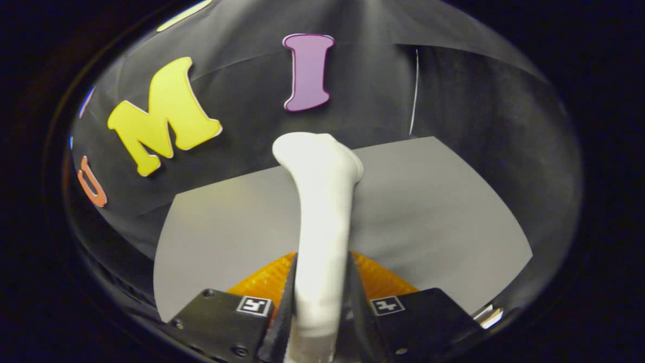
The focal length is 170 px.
Taking the surface at (365, 259) as the closer one, how much farther is the surface at (359, 115)?
It's 427 millimeters deeper.
between the surface at (377, 130) and the surface at (366, 300) which is further from camera
My answer is the surface at (377, 130).
Is the surface at (253, 221) in excess of 150 millimeters from the lens? Write 1 for yes and 0 for no.
1
